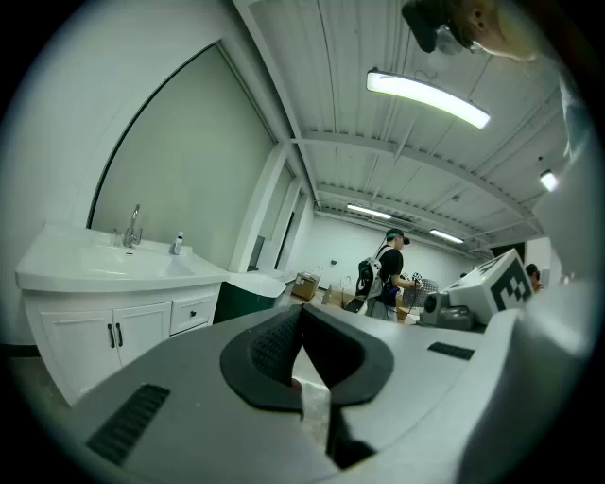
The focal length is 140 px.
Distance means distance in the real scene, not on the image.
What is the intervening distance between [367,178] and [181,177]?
2.938 meters

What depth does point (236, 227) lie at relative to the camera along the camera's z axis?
1.681 m

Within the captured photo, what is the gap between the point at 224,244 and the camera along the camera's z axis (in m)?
1.543

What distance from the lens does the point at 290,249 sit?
3.398 meters

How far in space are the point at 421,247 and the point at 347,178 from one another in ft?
10.984

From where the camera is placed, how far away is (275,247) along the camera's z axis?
8.871 ft

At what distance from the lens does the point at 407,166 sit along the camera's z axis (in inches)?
71.83

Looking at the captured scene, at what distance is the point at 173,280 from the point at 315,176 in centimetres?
322.7

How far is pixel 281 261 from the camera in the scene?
3.382 metres

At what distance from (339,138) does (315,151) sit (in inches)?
25.89

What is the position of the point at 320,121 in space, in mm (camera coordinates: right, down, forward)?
(295, -1642, 1635)

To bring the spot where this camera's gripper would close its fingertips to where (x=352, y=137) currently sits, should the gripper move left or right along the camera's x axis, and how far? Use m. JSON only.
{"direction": "right", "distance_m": 0.724}

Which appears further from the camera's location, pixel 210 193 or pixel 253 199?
pixel 253 199

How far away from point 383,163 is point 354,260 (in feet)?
9.102

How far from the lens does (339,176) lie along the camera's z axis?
2845 millimetres

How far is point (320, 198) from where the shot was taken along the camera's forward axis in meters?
3.926

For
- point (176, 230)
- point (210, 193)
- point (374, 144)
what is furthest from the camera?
point (374, 144)

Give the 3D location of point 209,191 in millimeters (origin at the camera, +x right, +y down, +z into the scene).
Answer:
(-837, -445, 1156)

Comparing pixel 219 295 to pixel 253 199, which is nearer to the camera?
pixel 219 295

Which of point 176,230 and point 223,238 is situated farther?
point 223,238

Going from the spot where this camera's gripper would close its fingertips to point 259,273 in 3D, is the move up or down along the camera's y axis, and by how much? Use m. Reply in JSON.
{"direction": "down", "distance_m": 0.615}

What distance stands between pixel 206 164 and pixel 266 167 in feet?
3.114

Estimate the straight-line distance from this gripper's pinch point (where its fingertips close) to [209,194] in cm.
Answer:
143.9

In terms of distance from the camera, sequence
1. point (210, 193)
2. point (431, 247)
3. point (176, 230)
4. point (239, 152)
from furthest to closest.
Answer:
point (431, 247), point (239, 152), point (210, 193), point (176, 230)

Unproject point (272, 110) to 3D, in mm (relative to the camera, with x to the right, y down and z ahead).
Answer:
(-317, -1524, 1318)

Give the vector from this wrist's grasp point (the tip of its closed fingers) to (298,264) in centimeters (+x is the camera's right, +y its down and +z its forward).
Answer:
(-5.3, 70.8, 418.5)

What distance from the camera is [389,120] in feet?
4.061
